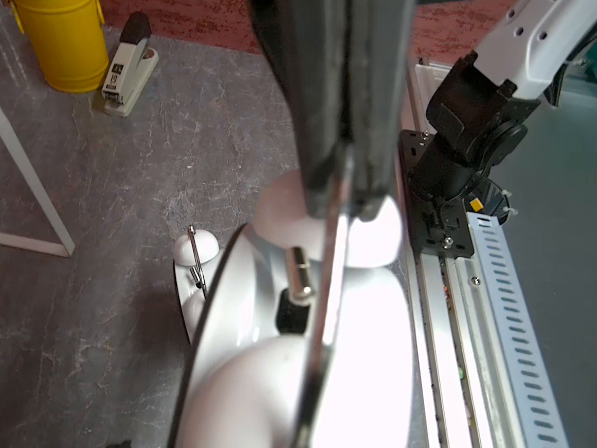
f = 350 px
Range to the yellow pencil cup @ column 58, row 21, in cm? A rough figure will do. 42 centimetres
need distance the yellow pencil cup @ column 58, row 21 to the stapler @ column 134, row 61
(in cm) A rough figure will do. 9 centimetres
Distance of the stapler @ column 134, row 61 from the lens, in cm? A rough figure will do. 48 centimetres
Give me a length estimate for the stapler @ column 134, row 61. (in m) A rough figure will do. 0.15 metres
